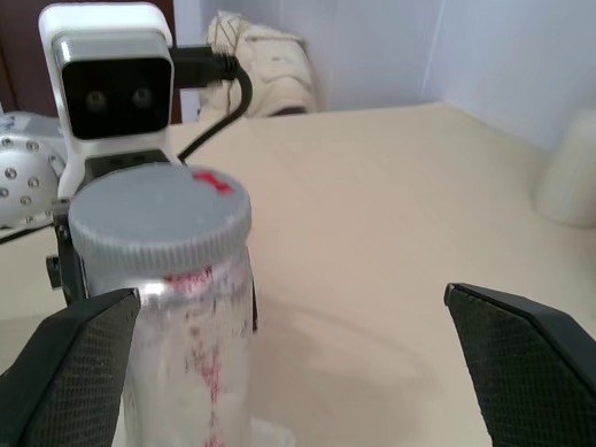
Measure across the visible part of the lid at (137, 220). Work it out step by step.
True size ≈ 5.0 cm
Edges: (69, 220), (250, 220)
Size in pixels = 250 - 69 = 181 px
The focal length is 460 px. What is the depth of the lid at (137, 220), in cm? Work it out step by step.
Depth = focal length × true size / size in pixels = 460 × 5.0 / 181 = 12.7 cm
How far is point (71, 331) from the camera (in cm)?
7.3
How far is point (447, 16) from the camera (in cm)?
84.3
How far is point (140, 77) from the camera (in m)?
0.172
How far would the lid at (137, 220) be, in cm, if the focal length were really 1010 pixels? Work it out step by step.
Depth = focal length × true size / size in pixels = 1010 × 5.0 / 181 = 27.9 cm
